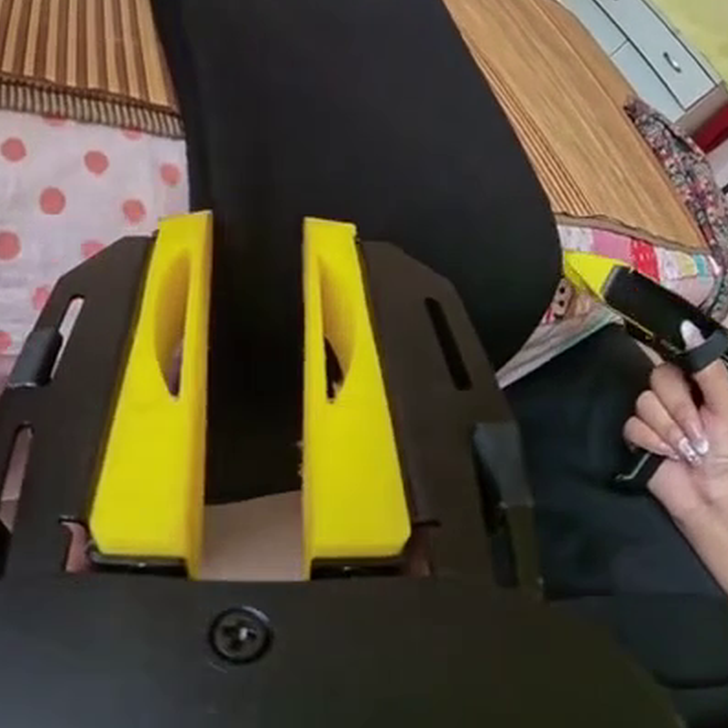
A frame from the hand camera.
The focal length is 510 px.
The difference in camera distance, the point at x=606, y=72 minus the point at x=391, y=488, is 39.1 in.
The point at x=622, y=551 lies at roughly 16.2 in from the camera.
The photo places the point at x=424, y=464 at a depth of 3.1 in.
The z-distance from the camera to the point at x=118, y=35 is 7.0 in.
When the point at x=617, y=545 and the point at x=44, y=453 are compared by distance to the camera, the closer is the point at x=44, y=453.
